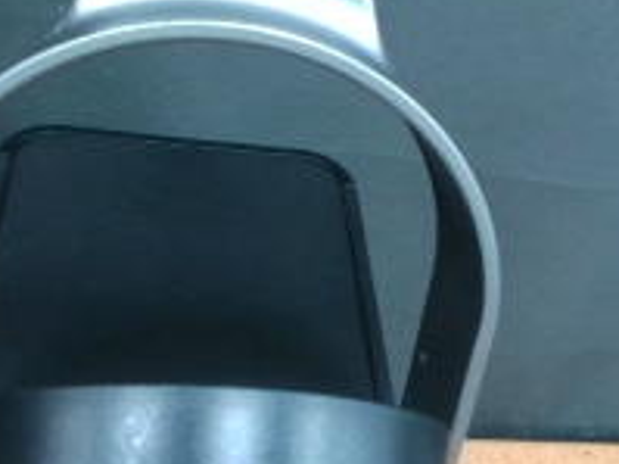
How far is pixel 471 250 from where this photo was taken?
0.192 m

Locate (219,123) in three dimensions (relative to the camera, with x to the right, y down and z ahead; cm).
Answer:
(-4.6, -5.6, 49.6)

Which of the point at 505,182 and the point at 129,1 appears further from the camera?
the point at 505,182

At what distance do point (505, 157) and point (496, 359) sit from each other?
0.156 meters

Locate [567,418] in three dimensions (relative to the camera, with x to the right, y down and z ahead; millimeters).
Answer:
(186, 134, 676)

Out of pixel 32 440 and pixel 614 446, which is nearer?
pixel 32 440

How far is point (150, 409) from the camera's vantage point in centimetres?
14.5

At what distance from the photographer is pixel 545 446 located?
651 millimetres

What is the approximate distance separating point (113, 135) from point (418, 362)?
15.3 centimetres

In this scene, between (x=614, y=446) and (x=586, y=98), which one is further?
(x=614, y=446)

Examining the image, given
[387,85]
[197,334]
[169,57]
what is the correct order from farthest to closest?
[169,57] → [197,334] → [387,85]

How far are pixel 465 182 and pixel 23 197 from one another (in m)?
0.167

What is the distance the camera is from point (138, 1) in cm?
16.5

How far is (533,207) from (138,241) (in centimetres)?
32.8

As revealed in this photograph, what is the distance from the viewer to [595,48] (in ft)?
1.669

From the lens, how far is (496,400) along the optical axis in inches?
25.65

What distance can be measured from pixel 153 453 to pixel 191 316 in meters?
0.131

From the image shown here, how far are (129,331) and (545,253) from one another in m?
0.374

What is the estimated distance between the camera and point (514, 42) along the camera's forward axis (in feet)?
1.643

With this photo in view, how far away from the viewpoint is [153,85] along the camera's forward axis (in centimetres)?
47.4

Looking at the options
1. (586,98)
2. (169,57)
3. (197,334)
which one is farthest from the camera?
(586,98)

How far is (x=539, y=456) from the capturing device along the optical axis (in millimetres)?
645

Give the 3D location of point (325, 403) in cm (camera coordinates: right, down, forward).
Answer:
(0.2, 2.8, 15.2)
